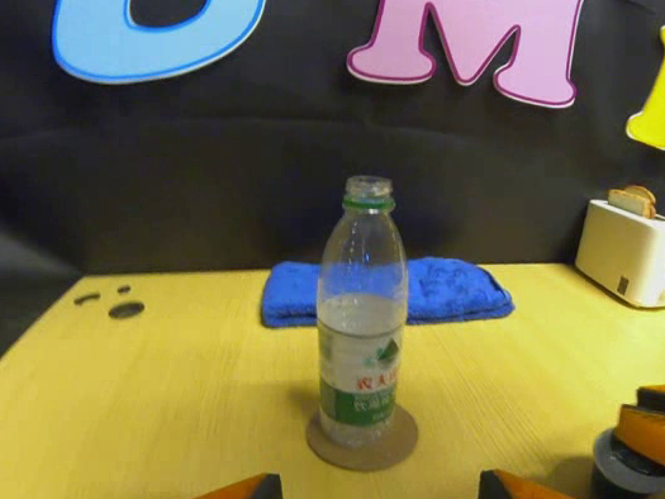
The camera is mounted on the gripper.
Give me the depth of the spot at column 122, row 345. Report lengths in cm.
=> 41.4cm.
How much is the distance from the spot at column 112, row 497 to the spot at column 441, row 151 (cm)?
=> 56.6cm.
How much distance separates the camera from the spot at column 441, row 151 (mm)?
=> 522mm.
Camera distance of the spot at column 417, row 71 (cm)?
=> 45.5cm.
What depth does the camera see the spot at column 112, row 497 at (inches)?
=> 8.6in.
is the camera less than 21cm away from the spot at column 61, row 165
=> No.
